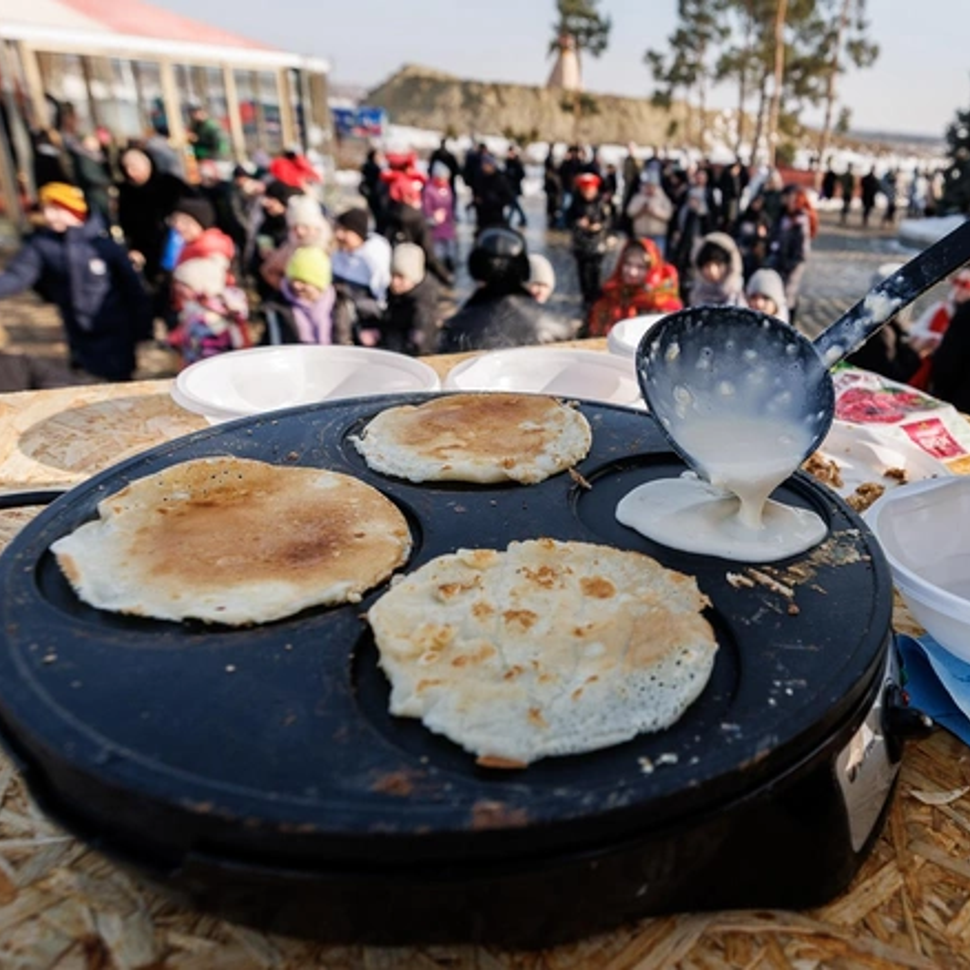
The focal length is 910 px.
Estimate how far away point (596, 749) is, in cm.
25.1
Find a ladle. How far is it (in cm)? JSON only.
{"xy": [802, 368], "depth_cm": 37.4}
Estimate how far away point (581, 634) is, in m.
0.289
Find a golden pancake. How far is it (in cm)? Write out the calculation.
Location: (235, 543)
Edges: (54, 552), (408, 530)
Apparent span = √((408 - 54)² + (552 - 530)²) = 355 px
Real span ≈ 12.6 cm
Depth = focal length × real span / apparent span = 910 × 12.6 / 355 = 32.3 cm
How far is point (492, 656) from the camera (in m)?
0.280
